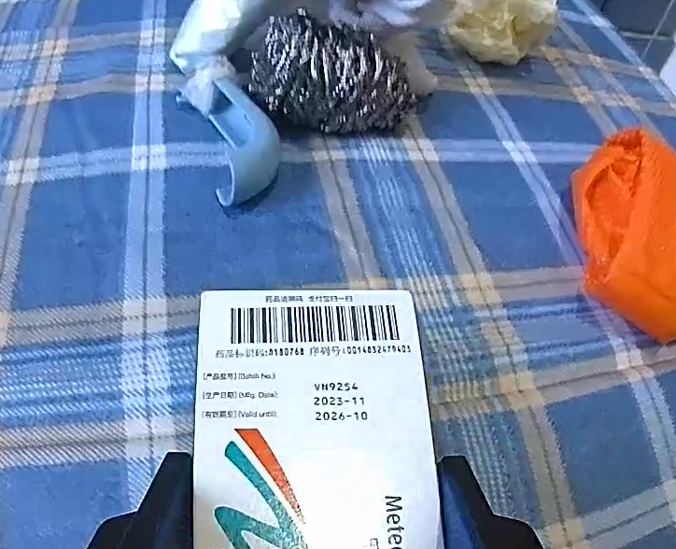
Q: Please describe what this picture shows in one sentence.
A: A gripper holds a white medicine box with a barcode above a blue plaid cloth, on which lie a metallic scourer, a light blue curved plastic piece, a crumpled pale yellow item and a bright orange item.
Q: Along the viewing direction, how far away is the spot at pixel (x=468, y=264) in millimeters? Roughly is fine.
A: 189 millimetres.
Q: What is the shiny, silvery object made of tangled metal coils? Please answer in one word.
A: Scourer
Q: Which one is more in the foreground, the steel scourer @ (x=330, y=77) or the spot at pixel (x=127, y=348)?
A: The spot at pixel (x=127, y=348).
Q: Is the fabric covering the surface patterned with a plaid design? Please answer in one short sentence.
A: Yes, the fabric has a plaid design.
